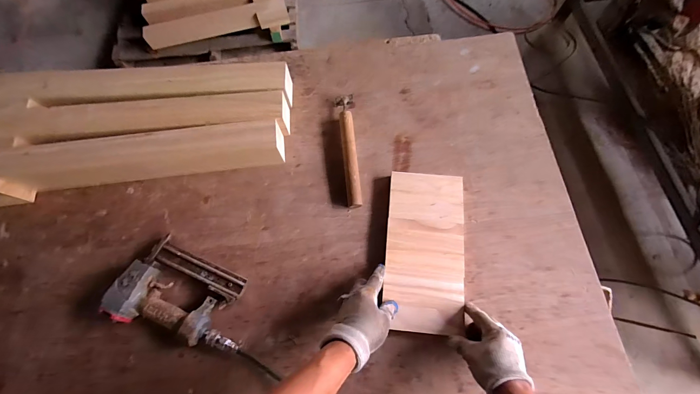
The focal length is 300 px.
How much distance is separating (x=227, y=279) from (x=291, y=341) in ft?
0.570

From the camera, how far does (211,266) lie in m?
0.615

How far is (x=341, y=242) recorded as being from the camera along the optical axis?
0.639 meters

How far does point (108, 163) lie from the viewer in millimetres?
687

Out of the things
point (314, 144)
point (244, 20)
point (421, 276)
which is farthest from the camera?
point (244, 20)

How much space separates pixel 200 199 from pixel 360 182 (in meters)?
0.359

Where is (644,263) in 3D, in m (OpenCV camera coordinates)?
(1.414, 0.318, 1.463)

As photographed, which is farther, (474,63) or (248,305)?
(474,63)

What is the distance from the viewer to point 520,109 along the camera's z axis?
0.733 m

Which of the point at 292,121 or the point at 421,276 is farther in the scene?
the point at 292,121

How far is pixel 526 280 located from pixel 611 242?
140.6cm

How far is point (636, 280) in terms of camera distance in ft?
4.837

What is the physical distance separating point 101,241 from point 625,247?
6.962 feet

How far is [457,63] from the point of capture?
79.7 centimetres

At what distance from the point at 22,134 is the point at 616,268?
7.596ft

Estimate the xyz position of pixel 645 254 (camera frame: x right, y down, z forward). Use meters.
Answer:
(1.437, 0.280, 1.481)

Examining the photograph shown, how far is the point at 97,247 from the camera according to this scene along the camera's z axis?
2.153 feet

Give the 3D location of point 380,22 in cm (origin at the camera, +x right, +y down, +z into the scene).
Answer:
(20.7, -118.0, 206.1)

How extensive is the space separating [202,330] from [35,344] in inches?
13.83

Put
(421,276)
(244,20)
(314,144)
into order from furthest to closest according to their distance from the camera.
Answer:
1. (244,20)
2. (314,144)
3. (421,276)

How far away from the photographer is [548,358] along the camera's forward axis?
0.558 metres

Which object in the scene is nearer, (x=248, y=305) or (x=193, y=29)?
(x=248, y=305)

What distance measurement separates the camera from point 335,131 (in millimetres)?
730
